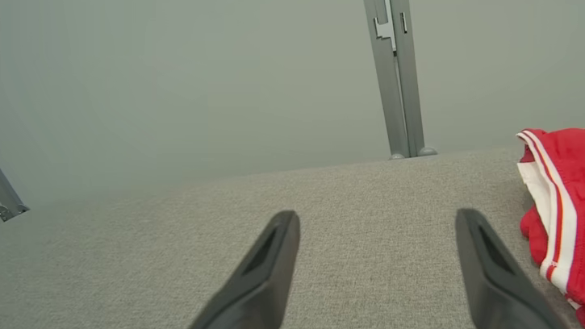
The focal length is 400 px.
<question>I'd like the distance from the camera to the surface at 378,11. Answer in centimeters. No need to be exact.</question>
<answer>Roughly 63 cm</answer>
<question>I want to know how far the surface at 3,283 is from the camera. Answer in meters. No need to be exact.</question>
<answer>Roughly 0.43 m</answer>
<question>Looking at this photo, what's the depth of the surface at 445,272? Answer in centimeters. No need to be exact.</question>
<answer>Roughly 26 cm</answer>
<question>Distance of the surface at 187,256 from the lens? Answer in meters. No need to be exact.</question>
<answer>Roughly 0.38 m</answer>
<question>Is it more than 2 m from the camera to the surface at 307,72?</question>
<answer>No</answer>
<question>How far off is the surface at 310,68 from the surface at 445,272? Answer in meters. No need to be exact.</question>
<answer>Roughly 0.51 m</answer>
